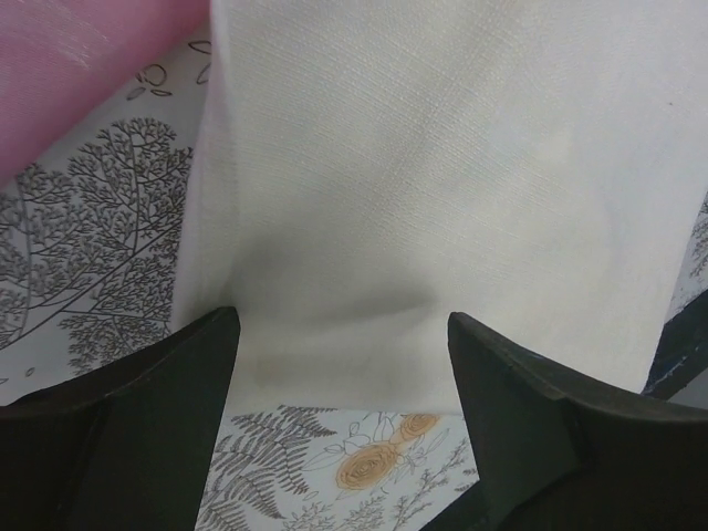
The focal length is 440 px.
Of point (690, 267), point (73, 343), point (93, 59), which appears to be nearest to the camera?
point (93, 59)

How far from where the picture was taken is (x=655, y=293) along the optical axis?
0.671 ft

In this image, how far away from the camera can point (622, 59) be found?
154 millimetres

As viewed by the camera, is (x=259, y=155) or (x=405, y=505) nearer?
(x=259, y=155)

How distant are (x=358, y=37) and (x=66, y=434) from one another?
11.1cm

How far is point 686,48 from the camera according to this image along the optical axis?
6.50 inches

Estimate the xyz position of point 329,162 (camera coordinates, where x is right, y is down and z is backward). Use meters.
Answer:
(-0.005, -0.032, -0.130)

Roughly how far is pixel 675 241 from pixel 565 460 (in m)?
0.184

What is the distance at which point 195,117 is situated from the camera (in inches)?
4.91

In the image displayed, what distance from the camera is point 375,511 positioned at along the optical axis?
28.3 centimetres

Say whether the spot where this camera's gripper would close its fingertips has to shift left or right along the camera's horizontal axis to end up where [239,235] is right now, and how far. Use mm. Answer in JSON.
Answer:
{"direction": "left", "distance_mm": 31}

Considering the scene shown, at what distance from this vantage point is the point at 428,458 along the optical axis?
0.901 feet

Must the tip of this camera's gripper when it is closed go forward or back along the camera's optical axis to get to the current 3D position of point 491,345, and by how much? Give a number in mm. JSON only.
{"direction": "back", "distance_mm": 41}

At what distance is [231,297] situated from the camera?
0.142m

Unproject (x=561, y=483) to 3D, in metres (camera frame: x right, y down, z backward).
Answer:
(0.036, 0.036, -0.072)

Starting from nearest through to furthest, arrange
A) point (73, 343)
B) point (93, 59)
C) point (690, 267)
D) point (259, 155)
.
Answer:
point (93, 59) < point (259, 155) < point (73, 343) < point (690, 267)

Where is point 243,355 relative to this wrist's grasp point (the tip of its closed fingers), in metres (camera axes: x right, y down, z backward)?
(-0.034, 0.012, -0.003)

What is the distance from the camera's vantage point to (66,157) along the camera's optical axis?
0.384 feet

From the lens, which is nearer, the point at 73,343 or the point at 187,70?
the point at 187,70

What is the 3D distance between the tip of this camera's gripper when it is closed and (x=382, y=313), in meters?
0.017

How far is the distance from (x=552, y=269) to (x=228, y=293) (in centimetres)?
12.5

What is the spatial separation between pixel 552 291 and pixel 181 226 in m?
0.145

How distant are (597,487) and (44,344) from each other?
156 mm

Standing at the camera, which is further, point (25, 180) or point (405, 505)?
point (405, 505)

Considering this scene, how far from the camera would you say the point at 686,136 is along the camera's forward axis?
0.599 ft

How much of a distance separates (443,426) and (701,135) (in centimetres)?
19.6

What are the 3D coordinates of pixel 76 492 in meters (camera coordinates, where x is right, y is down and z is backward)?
(-0.041, 0.034, -0.065)
